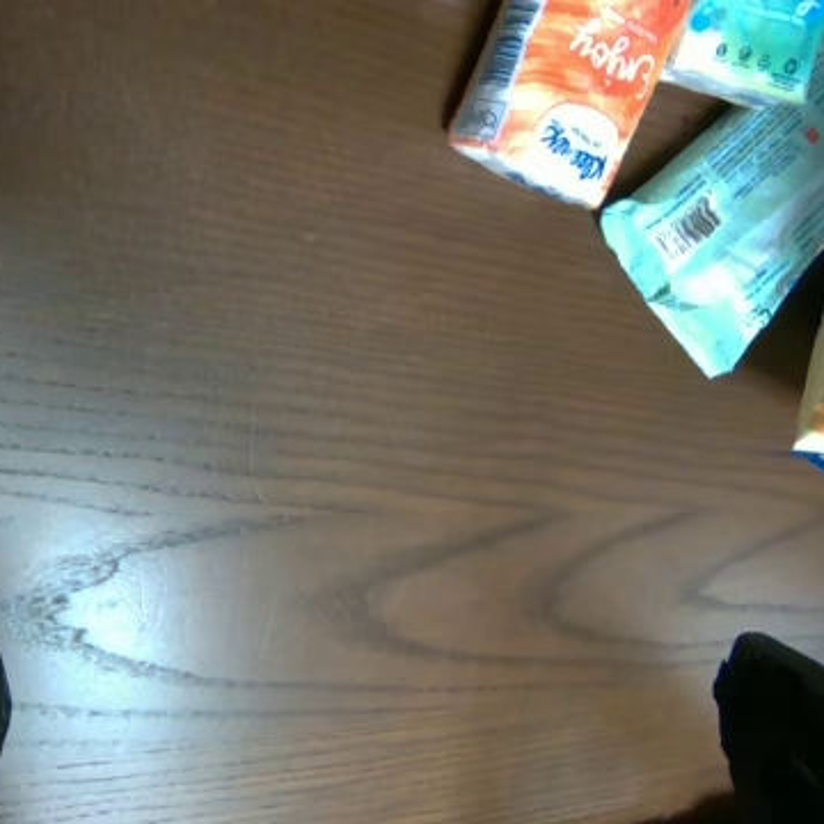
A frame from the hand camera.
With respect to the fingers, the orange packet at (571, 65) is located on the right.
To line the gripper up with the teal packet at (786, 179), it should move 16cm right and 3cm up.
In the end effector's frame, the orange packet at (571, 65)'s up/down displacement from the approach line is 7cm up.
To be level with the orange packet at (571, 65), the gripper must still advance 17cm.
